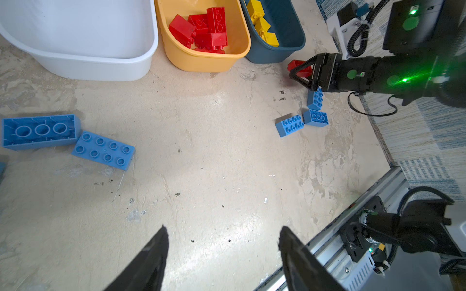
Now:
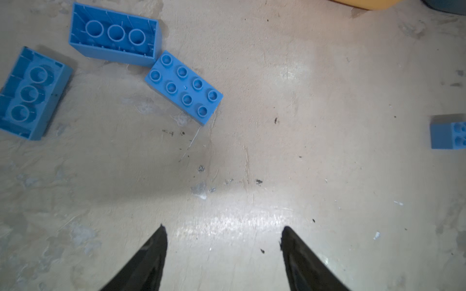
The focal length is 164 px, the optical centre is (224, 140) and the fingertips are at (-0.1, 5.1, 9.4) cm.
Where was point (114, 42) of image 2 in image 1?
[41, 136]
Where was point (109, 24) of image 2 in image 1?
[35, 125]
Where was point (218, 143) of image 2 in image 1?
[140, 178]
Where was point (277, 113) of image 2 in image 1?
[179, 145]
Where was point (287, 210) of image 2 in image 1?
[203, 206]
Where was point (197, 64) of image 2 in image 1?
[112, 131]
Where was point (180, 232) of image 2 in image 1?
[125, 253]
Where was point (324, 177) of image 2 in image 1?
[221, 176]
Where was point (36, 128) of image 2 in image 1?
out of view
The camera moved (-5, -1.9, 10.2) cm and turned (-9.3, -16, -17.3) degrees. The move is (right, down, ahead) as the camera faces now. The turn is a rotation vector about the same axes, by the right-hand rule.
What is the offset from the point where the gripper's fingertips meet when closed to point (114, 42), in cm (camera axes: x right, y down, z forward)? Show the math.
In image 1: (41, 136)
Lens distortion: small, but non-square pixels can throw off triangulation
Estimated depth ≈ 13.8 cm
Right of the camera ≈ -9.2 cm
Down from the camera ≈ -7.7 cm
Offset = (right, down, depth) − fingertips = (-9.2, -7.7, 13.8) − (-0.1, 5.1, 9.4) = (-9.1, -12.8, 4.4) cm
Between the fingers? no
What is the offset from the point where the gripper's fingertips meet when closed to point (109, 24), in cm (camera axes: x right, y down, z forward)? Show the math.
In image 1: (35, 125)
Lens distortion: small, but non-square pixels can throw off triangulation
Estimated depth ≈ 14.1 cm
Right of the camera ≈ -9.9 cm
Down from the camera ≈ -9.4 cm
Offset = (right, down, depth) − fingertips = (-9.9, -9.4, 14.1) − (-0.1, 5.1, 9.4) = (-9.8, -14.5, 4.7) cm
Between the fingers? no
